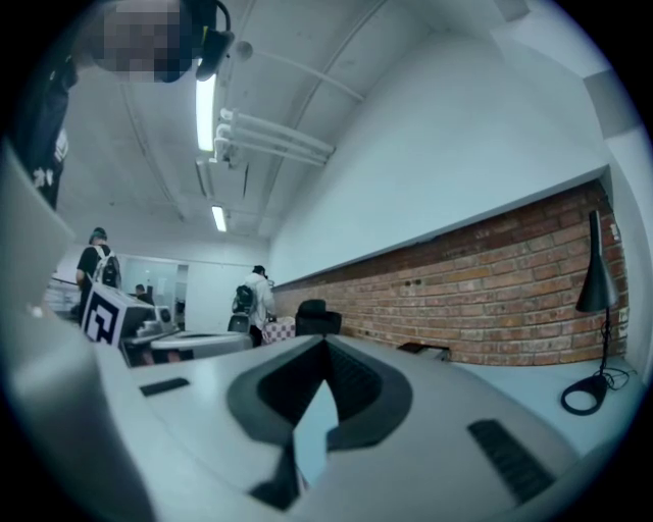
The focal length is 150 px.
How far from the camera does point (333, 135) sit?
1597mm

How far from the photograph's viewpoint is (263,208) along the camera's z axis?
314.0 centimetres

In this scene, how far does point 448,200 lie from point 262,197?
3.23 m

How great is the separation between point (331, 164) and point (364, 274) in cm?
129.8

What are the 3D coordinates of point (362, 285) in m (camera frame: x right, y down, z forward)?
(0.292, 0.204, 1.212)

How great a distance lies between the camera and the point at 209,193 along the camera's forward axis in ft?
6.53

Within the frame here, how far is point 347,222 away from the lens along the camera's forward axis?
123.3 centimetres

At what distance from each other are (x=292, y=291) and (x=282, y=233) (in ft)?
4.25

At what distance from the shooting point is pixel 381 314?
1.02 meters

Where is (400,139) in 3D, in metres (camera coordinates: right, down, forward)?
(0.479, -0.794, 0.780)

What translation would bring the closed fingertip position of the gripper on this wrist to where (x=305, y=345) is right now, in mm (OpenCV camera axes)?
(-8, 5, -10)

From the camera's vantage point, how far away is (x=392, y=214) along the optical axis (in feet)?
2.77

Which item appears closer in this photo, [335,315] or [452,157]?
[452,157]

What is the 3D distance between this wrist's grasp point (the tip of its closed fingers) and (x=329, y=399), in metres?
0.58

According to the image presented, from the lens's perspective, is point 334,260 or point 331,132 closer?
point 334,260

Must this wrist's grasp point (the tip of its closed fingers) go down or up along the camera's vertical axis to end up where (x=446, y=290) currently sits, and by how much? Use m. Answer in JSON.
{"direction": "down", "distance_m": 0.097}

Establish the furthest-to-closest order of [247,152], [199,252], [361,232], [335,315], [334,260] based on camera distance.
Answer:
1. [199,252]
2. [247,152]
3. [334,260]
4. [335,315]
5. [361,232]

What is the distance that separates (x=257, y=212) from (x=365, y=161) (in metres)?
3.06

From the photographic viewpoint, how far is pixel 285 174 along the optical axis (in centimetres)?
224.7

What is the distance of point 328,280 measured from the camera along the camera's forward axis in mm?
1696

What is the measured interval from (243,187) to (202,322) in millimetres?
3610

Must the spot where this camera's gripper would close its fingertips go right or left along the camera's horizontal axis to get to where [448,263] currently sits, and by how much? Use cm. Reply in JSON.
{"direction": "right", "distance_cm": 63.1}

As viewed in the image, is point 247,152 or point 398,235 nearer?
point 398,235

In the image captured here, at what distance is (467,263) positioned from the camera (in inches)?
22.70

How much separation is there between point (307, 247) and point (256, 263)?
9.779 feet

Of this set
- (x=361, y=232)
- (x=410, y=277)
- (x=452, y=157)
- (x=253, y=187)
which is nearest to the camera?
(x=452, y=157)

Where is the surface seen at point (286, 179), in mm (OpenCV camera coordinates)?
(-687, -1373, 2362)
